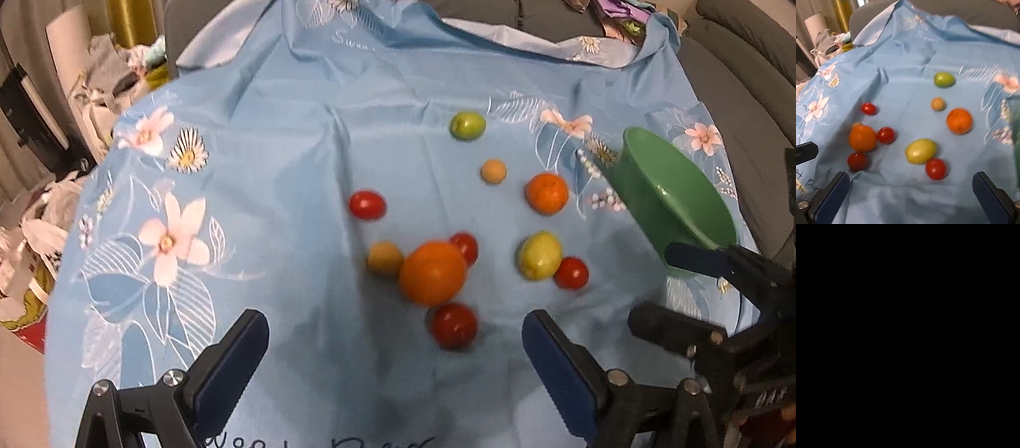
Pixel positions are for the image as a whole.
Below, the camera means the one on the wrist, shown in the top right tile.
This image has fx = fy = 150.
please estimate depth for the tomato at (936, 168)
[A] 18.6 centimetres
[B] 9.7 centimetres

[A] 18.6 centimetres

Estimate the tomato at (936, 168)'s real width, not how big it looks in the image.
[A] 5.0 centimetres
[B] 2.8 centimetres
[C] 1.6 centimetres

[B] 2.8 centimetres

